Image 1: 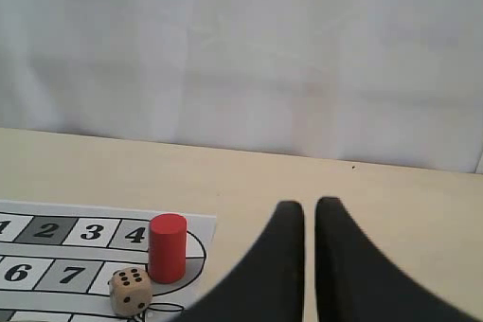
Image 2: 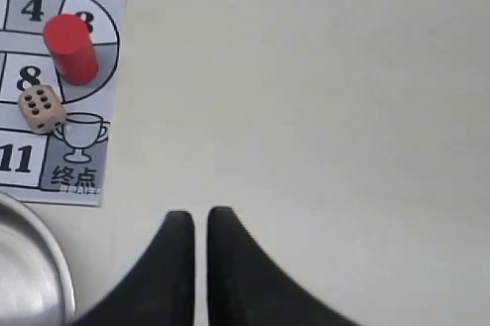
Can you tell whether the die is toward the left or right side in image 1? Left
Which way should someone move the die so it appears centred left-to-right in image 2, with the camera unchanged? Right
